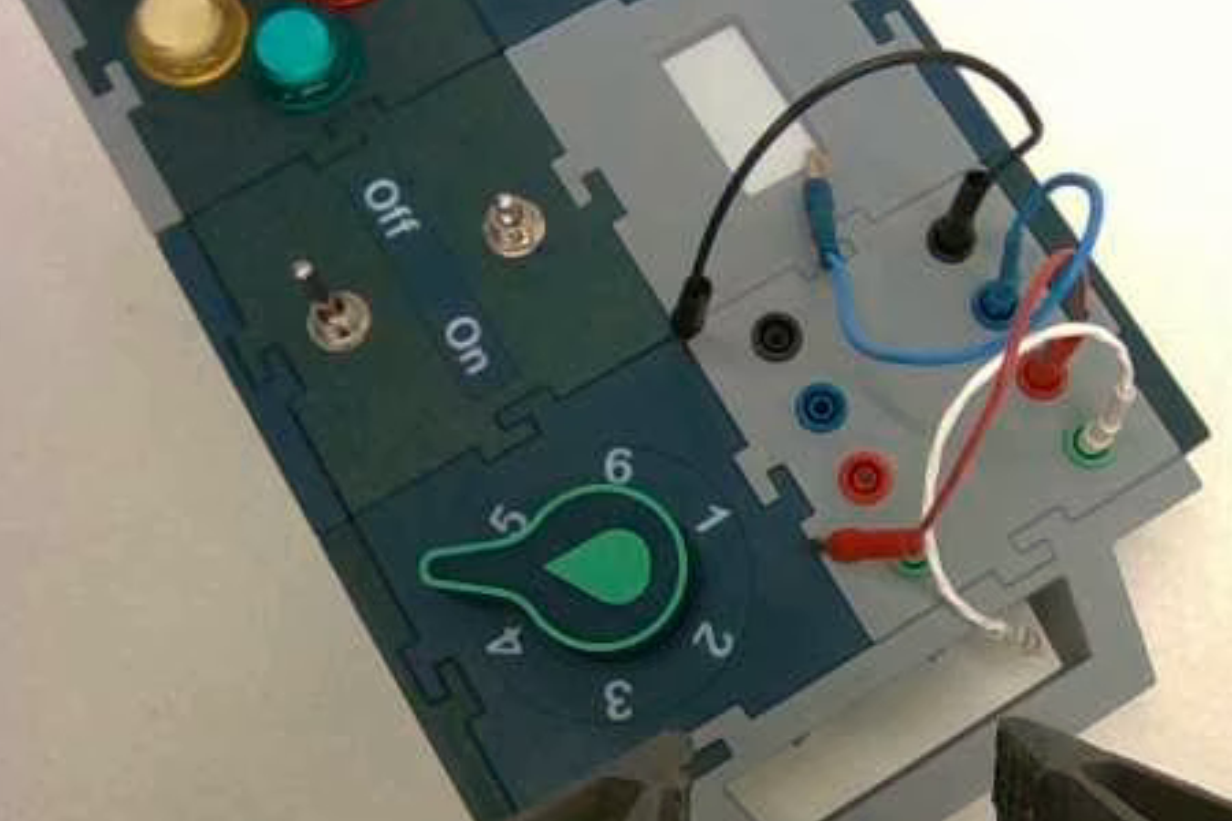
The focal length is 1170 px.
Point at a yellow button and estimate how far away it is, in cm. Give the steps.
Position in the image: (187, 28)
Edge pixels: (130, 32), (247, 32)
Size in the image = 247 - 130 = 117 px
Actual size ≈ 3.1 cm
Depth = focal length * actual size / size in the image = 1170 * 3.1 / 117 = 31.0 cm
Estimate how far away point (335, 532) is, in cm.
30.5
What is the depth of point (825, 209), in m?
0.310
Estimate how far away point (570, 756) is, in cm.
29.4
